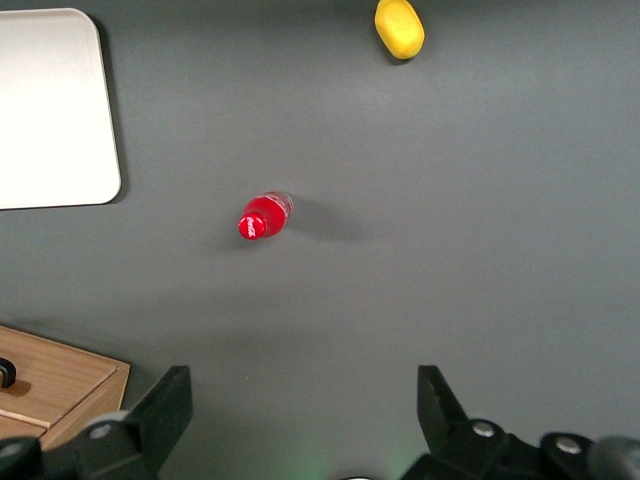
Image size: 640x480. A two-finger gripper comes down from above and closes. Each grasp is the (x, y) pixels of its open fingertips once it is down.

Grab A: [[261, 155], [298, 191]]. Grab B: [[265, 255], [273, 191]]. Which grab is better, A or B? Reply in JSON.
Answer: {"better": "B", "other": "misses"}

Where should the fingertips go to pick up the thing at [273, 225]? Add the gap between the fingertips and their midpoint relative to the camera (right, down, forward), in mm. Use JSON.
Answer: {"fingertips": [[246, 201], [280, 238]], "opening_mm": 55, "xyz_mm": [-69, -23, 430]}

